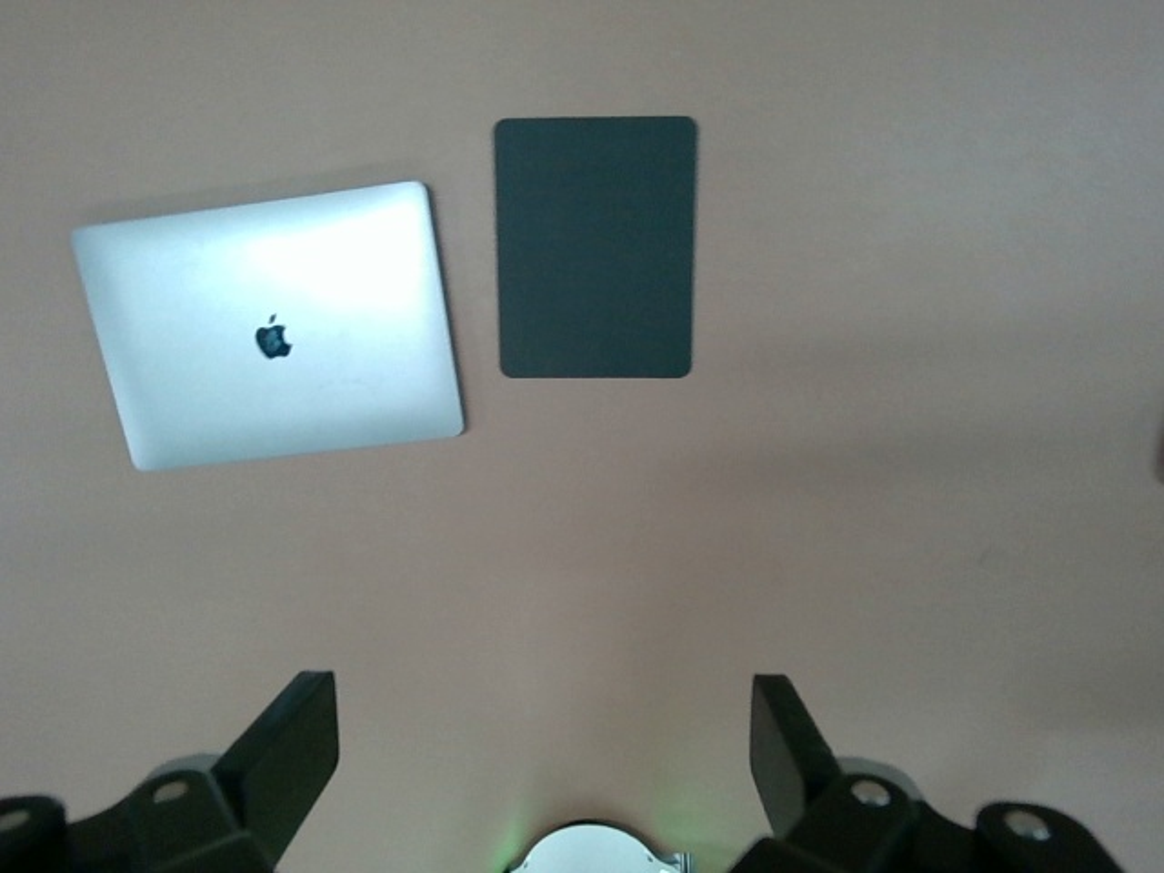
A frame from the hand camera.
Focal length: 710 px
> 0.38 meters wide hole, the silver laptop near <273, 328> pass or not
yes
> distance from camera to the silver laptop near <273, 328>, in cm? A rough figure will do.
60 centimeters
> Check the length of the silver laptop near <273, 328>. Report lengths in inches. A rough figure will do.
12 inches
